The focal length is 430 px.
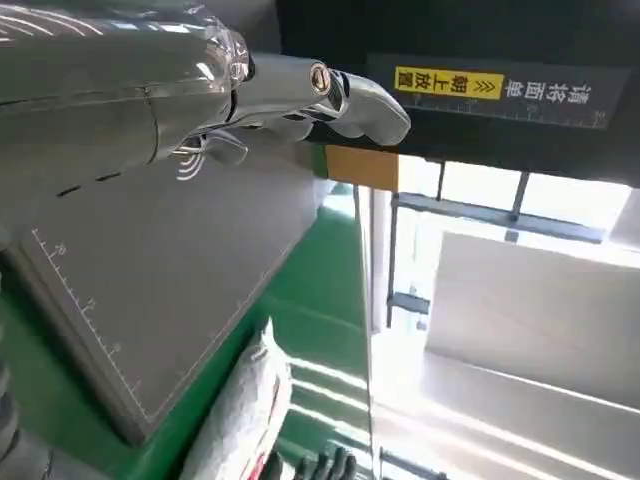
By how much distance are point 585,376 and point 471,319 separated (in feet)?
2.527

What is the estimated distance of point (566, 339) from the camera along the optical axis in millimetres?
2689

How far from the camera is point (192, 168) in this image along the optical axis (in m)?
0.364

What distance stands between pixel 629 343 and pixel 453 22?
2.877 m

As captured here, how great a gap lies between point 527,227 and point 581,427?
4.305 ft

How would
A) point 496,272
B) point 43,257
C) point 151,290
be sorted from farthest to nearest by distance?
point 496,272
point 151,290
point 43,257

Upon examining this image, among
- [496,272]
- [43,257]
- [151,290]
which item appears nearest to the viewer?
[43,257]

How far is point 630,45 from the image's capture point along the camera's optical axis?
322 mm

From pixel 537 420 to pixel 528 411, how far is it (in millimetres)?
70

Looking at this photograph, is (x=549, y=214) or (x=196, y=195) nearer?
(x=196, y=195)

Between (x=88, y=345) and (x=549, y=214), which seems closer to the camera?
(x=88, y=345)

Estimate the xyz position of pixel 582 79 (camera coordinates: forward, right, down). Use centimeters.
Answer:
(34.7, 20.9, -12.8)

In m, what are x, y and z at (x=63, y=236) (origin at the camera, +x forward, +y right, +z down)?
(0.257, -0.159, -0.002)

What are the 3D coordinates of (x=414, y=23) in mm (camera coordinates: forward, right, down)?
(378, 82, -190)

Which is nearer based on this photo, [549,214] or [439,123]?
[439,123]

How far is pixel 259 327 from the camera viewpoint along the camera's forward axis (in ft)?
1.867

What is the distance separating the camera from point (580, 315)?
2.581m

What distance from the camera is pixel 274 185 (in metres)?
0.514

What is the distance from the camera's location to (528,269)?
2571 millimetres

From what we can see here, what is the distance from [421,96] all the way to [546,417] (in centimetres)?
302.5

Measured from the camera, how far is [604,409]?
9.183 ft

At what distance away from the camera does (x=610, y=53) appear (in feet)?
1.082

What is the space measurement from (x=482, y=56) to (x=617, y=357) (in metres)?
2.922
